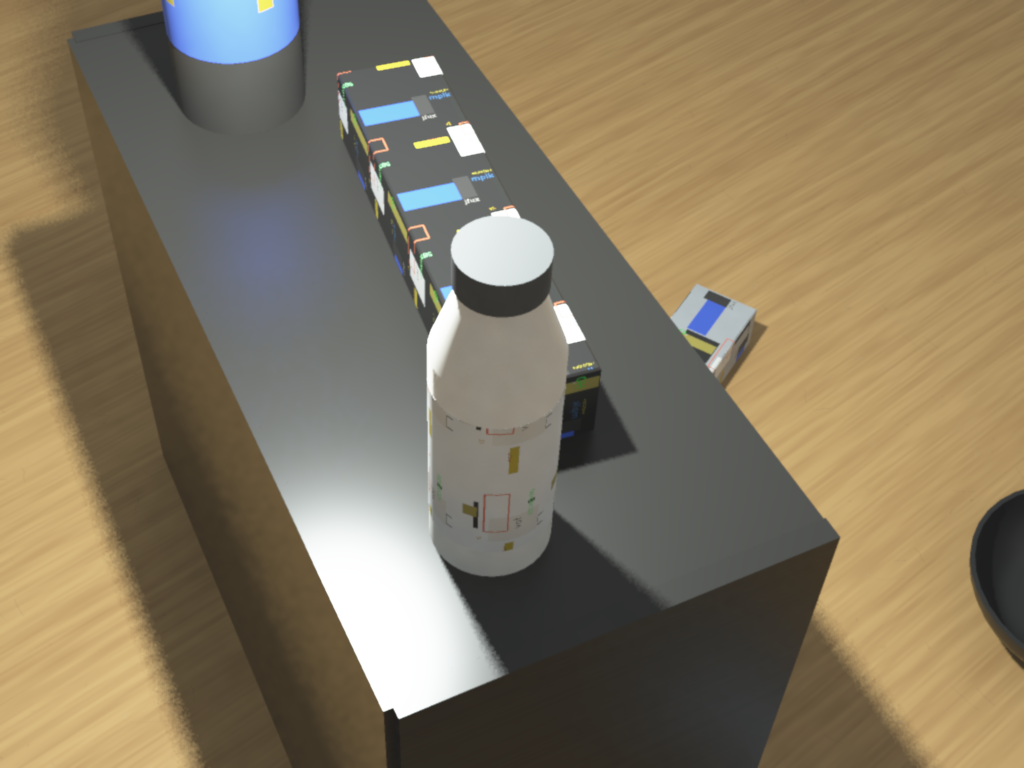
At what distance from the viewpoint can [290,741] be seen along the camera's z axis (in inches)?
30.35

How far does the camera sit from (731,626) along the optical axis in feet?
1.75

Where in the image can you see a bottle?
[495,399]

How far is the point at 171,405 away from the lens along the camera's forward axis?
796 millimetres

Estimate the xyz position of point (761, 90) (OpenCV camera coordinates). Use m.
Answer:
(0.218, -0.256, 1.245)

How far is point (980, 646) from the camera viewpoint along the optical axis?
87.8 centimetres

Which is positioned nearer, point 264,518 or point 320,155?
point 264,518

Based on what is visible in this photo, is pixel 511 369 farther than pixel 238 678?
No

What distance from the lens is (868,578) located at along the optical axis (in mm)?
908

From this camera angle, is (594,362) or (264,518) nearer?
(594,362)

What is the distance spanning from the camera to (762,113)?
1.22 m

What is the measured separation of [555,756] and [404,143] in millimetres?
259

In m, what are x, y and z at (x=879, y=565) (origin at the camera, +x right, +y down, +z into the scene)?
(0.236, 0.116, 0.915)

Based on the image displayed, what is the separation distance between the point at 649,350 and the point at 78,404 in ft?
1.75

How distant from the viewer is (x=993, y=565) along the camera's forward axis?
2.951 feet

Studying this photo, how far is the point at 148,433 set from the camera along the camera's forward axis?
3.164ft

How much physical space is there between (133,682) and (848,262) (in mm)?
612

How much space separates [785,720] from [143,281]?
0.44 m
